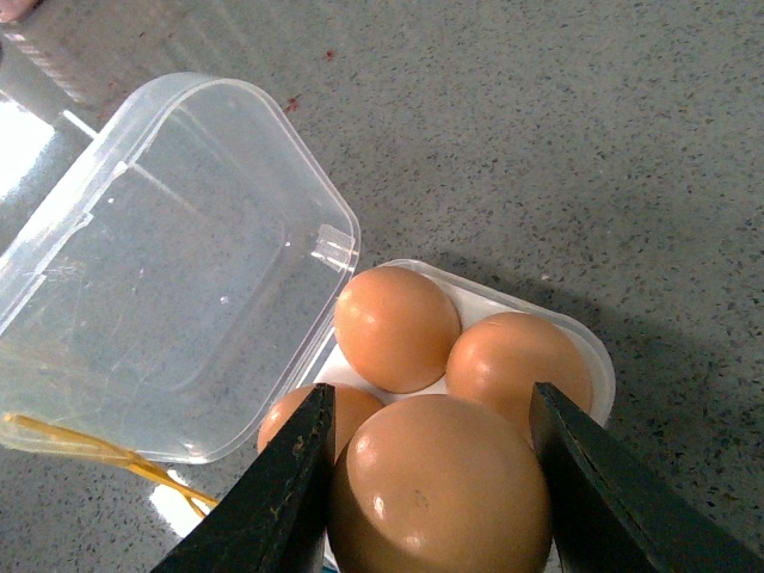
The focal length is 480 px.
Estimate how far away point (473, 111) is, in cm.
25.0
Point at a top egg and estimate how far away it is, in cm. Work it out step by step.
Pixel: (396, 322)
Edges: (372, 383), (416, 272)
Size in pixels = sqrt((416 - 372)^2 + (383 - 272)^2) = 119 px
Actual size ≈ 4.1 cm
Depth = focal length * actual size / size in pixels = 480 * 4.1 / 119 = 16.5 cm
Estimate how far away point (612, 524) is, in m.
0.064
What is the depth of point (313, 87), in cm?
33.0
